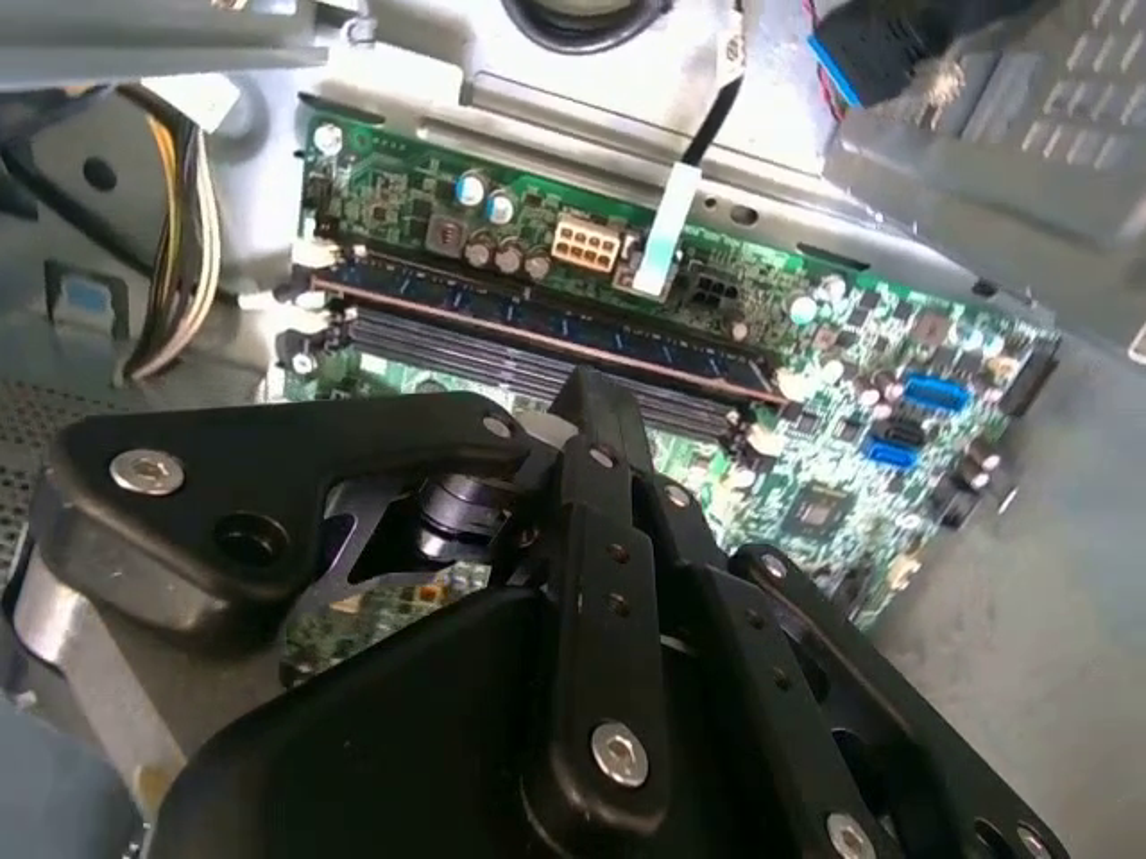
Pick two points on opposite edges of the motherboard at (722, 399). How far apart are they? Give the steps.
Actual size ≈ 23.1 cm
Edges: (327, 265), (1011, 497)
Size in pixels = sqrt((1011 - 327)^2 + (497 - 265)^2) = 722 px
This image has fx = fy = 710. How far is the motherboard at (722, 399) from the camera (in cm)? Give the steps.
Distance = focal length * actual size / size in pixels = 710 * 23.1 / 722 = 22.7 cm
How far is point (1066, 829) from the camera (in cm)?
18.9
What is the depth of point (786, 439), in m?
0.246
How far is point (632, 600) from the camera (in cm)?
8.4
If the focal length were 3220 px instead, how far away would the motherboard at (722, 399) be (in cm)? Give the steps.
Distance = focal length * actual size / size in pixels = 3220 * 23.1 / 722 = 103.0 cm
